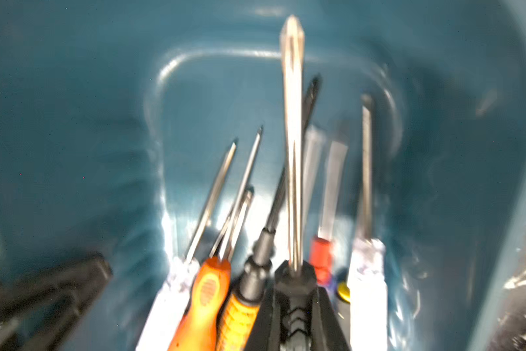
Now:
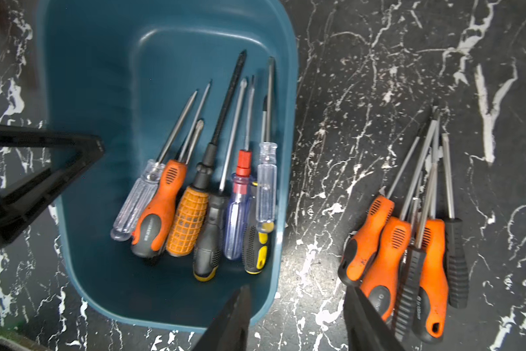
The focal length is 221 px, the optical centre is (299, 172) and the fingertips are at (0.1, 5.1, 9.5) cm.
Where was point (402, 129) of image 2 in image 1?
out of view
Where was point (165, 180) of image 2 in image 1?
[200, 299]
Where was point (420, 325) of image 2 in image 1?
out of view
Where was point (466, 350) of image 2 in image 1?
out of view
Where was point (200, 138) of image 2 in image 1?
[247, 218]
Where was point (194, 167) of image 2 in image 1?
[240, 263]
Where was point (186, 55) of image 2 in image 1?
[229, 88]
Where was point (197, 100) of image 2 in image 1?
[239, 159]
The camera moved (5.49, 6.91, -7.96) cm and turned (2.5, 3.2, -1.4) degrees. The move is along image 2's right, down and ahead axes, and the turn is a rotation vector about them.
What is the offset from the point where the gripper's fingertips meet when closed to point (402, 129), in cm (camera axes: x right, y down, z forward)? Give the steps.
Same point in image 1: out of view, so can't triangulate
Depth by eye ~ 20.7 cm
Right of the camera ~ 9.7 cm
Down from the camera ~ -3.8 cm
Offset = (right, down, depth) - fingertips = (9.7, -3.8, 20.7) - (0.1, 5.1, 9.5) = (9.6, -8.9, 11.2) cm
Between the fingers? no
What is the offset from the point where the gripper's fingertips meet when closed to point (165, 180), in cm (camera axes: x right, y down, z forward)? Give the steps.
Same point in image 1: (200, 299)
Lens distortion: small
Corrected for the turn = (200, 299) rotated by (-2.5, -3.2, 1.4) degrees = (178, 313)
Disparity in y = 313 - 180 = 133 px
Pixels from centre = 313 - 172 = 141 px
Depth = (focal length * move down - pixels from centre * move ahead) / disparity = (221 * 6.91 - 141 * (-7.96)) / 133 = (1527.11 - (-1122.36)) / 133 = 2649.47 / 133 = 19.9 cm
Right of the camera = (x - centre x) * depth / focal length = (165 - 299) * 19.9 / 221 = -12.1 cm
Down from the camera = (y - centre y) * depth / focal length = (180 - 172) * 19.9 / 221 = 0.7 cm
Offset = (right, down, depth) - fingertips = (-12.1, 0.7, 19.9) - (0.1, 5.1, 9.5) = (-12.2, -4.4, 10.4) cm
Between the fingers? no
